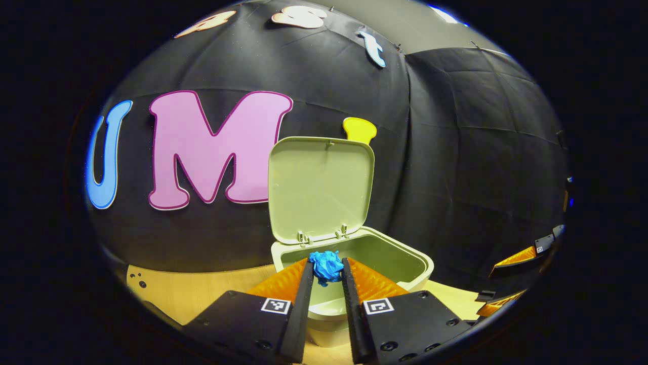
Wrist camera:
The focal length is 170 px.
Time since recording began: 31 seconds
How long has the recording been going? The recording has been going for 31 seconds.
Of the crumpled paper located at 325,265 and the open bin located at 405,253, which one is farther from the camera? The open bin is the farther one.
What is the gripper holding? A crumpled blue object
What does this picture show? A gripper holds a crumpled blue object over an open pale green bin, in front of a black cloth backdrop with colorful letters.
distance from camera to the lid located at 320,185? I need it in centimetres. Close to 26.2 cm.
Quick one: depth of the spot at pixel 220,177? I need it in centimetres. 30.3 cm.
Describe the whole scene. A fisheye view shows a two-fingered gripper with orange inner pads and black-and-white markers holding something blue and crumpled at an open pale green bin. The bin stands on a light wood-colored surface. Behind it hangs a black cloth decorated with large colorful letters, including a pink M and a blue U.
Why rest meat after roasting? Resting lets the meat hold on to more of its juices when it is cut.
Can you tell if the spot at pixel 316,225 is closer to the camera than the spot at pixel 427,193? yep
